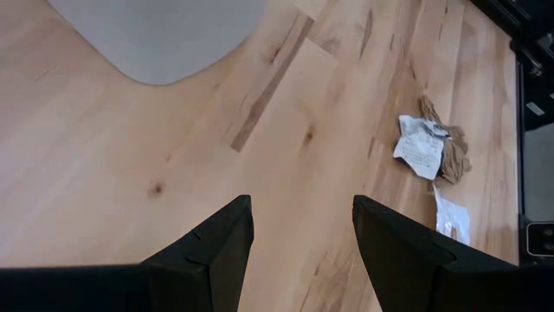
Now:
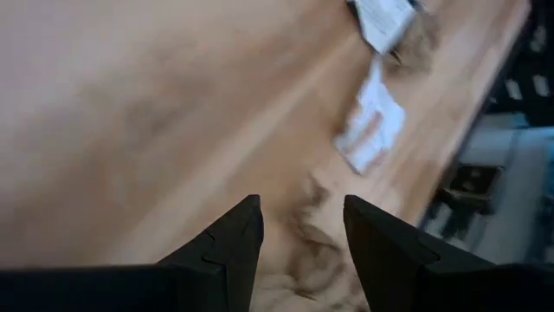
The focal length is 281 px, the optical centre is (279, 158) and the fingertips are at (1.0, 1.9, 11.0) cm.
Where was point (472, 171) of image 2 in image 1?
[544, 229]
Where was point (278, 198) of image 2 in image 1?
out of view
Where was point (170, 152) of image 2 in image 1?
out of view
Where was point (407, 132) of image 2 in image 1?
[475, 219]
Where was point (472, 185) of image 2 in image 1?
[551, 244]
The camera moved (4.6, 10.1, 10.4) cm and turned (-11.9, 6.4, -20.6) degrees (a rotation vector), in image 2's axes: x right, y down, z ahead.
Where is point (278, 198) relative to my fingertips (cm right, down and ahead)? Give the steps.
Same point in image 1: out of view, so can't triangulate
Depth by eye ≈ 19.5 cm
Right of the camera = (x - centre x) * depth / focal length = (278 - 279) * 19.5 / 281 = -0.1 cm
Down from the camera = (y - centre y) * depth / focal length = (198 - 158) * 19.5 / 281 = 2.8 cm
From the fingertips = (right, down, depth) - fingertips = (-0.1, 2.8, 19.5) - (1.0, 1.9, 11.0) = (-1.1, 0.9, 8.5) cm
Would the fingertips close on that exact spot? no
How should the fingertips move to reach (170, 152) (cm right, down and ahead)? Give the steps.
Same point in image 1: out of view, so can't triangulate
Depth by eye ≈ 15.7 cm
Right of the camera = (x - centre x) * depth / focal length = (170 - 279) * 15.7 / 281 = -6.1 cm
Down from the camera = (y - centre y) * depth / focal length = (152 - 158) * 15.7 / 281 = -0.3 cm
From the fingertips = (right, down, depth) - fingertips = (-6.1, -0.3, 15.7) - (1.0, 1.9, 11.0) = (-7.1, -2.2, 4.7) cm
Would the fingertips close on that exact spot? no
